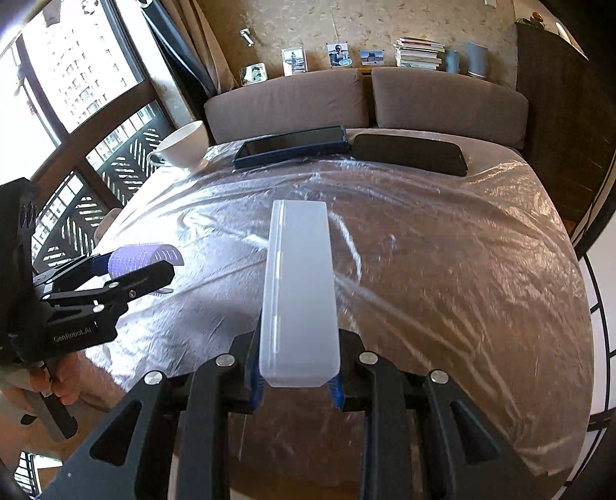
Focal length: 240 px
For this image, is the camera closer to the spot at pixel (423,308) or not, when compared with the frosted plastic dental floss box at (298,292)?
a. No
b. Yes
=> a
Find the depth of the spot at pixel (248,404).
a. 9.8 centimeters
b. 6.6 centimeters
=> b
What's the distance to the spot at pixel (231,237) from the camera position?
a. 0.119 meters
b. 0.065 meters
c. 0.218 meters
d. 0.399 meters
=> c
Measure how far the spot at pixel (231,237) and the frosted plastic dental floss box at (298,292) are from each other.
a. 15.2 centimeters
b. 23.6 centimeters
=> a
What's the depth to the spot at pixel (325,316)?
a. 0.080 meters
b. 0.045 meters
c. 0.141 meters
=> a
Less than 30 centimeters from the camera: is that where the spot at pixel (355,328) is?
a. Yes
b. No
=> a
